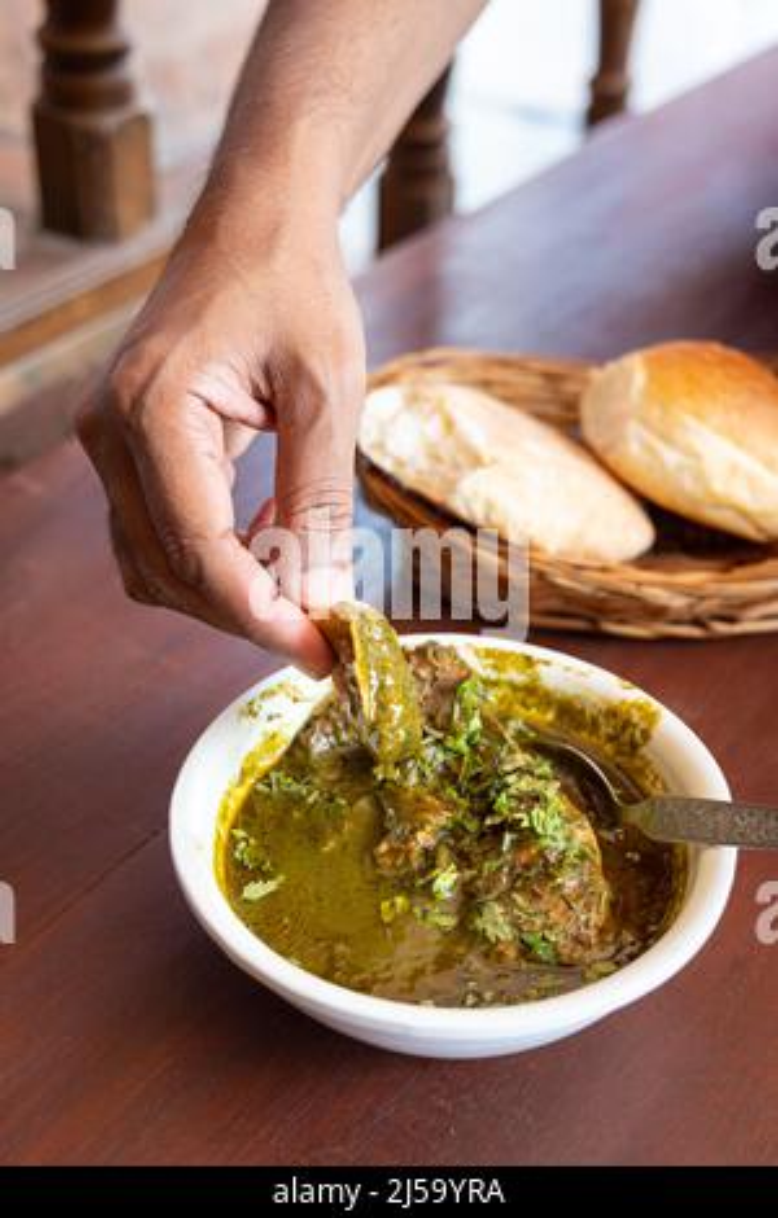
### How far is the white bowl seen at (431, 1019) away from the piece of bread seen at (501, 470)?
Approx. 0.294 m.

### Depth of the spot at (73, 947) from the viewer?
Approx. 0.720 m.

### Let me know the depth of the piece of bread seen at (501, 470).
Approx. 0.873 m.

### Measure the straight-line distance from the spot at (172, 338) to the spot at (242, 1043).
Approx. 0.227 m.

